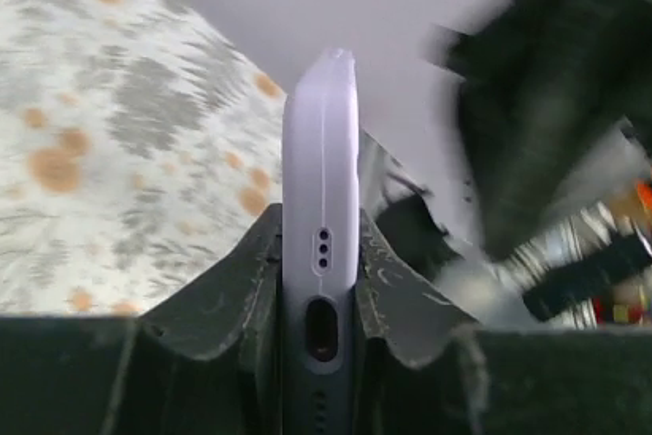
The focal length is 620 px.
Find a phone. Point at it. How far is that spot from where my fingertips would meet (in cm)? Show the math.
Where the fingertips would meet: at (314, 219), depth ≈ 14.9 cm
Phone: at (322, 105), depth ≈ 9.9 cm
Ahead = object depth - fingertip depth = 9.9 - 14.9 = -5.0 cm
Right of the fingertips ≈ 0.2 cm
Down from the fingertips ≈ -2.5 cm
Distance = √(ahead² + right² + down²) = √((-5.0)² + 0.2² + (-2.5)²) = 5.6 cm
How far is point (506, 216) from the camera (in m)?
0.25
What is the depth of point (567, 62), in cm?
23.8
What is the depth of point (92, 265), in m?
0.49
